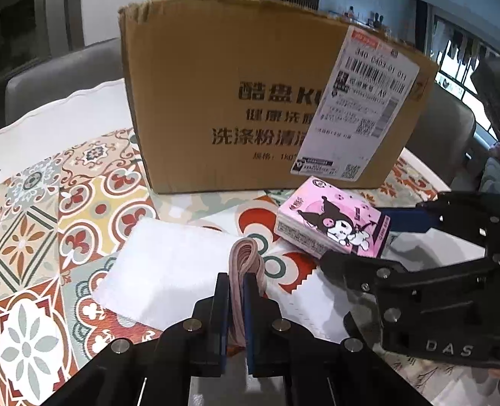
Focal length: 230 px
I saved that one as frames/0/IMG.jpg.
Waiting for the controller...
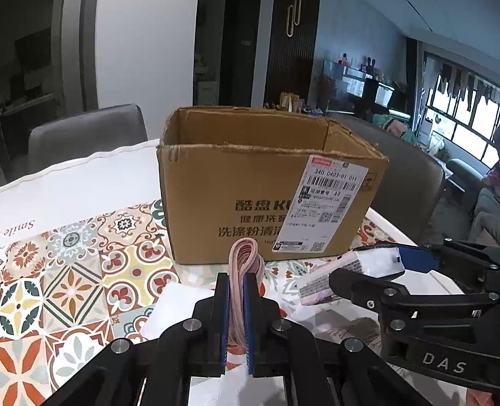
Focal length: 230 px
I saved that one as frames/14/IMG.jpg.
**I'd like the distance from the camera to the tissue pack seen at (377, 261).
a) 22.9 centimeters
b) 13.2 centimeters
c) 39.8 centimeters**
b

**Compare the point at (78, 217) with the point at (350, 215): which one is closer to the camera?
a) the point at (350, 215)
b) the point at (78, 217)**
a

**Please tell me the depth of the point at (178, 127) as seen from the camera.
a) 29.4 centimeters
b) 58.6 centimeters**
a

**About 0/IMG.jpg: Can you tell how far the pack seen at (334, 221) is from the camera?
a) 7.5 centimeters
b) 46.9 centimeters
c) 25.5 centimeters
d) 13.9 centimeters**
d

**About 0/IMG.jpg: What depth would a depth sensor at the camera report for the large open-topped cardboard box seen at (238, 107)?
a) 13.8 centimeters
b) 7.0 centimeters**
a

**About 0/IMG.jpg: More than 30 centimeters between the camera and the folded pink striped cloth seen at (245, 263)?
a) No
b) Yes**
a

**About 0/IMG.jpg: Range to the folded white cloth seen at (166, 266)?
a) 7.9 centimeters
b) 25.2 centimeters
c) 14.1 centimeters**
c

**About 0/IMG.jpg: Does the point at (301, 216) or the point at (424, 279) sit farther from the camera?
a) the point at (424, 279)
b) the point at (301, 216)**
b

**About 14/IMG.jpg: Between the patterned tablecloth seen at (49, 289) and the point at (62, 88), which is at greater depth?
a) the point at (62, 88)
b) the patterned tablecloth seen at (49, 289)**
a

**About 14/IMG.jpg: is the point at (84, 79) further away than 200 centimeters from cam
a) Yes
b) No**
b

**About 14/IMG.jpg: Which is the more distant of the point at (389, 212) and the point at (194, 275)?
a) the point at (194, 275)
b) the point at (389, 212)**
b

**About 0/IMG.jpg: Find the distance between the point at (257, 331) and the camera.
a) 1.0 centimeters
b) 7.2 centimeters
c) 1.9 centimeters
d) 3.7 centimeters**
b

